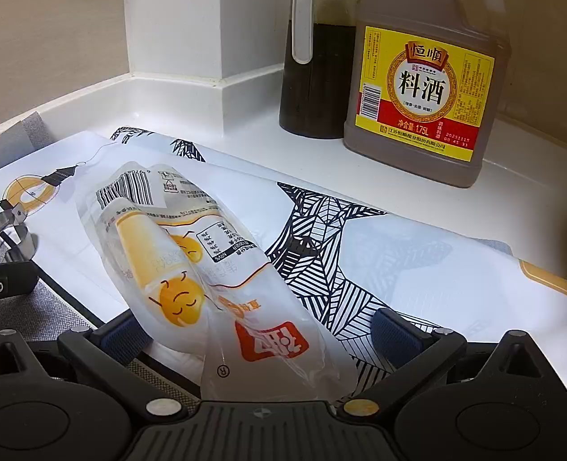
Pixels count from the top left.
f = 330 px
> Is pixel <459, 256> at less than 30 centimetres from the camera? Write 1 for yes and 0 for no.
1
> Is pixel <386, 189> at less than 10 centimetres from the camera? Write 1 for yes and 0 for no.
0
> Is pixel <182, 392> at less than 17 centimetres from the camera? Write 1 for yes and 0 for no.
1
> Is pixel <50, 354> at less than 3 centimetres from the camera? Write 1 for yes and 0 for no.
0
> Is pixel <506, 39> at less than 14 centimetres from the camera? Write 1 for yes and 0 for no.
0
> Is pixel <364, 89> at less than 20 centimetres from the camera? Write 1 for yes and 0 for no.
0
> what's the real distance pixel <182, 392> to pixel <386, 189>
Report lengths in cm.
About 22 centimetres
